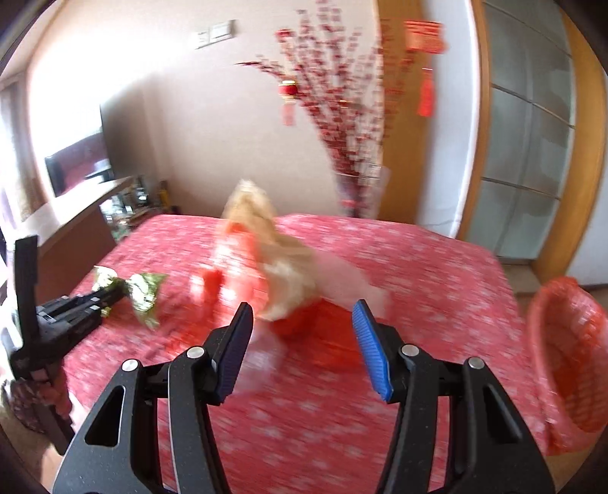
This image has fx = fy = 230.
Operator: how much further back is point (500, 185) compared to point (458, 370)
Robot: 85.4 centimeters
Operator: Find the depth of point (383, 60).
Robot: 53.5 centimeters
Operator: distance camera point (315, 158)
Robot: 81.9 centimeters
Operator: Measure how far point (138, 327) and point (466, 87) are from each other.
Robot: 103.8 centimeters
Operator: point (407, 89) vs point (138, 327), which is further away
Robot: Point (407, 89)
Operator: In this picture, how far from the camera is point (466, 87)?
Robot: 51.3 centimeters
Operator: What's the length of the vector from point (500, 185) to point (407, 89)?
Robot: 84.2 centimeters
